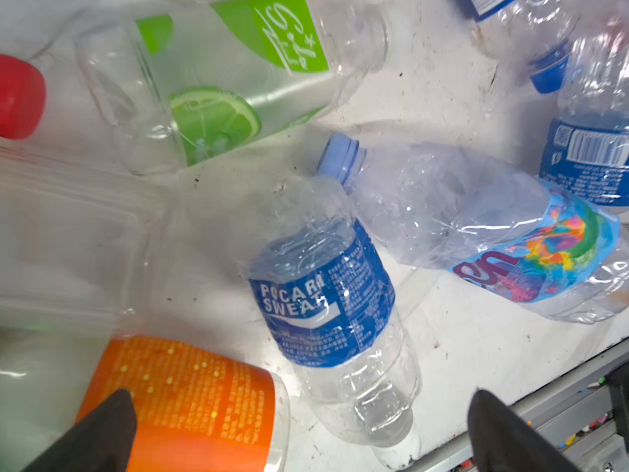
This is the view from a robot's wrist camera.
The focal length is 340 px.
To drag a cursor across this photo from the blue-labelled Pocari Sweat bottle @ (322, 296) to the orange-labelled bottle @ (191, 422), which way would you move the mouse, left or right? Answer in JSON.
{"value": "left"}
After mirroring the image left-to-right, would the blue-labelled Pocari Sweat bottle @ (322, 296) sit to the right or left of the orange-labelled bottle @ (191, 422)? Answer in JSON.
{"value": "left"}
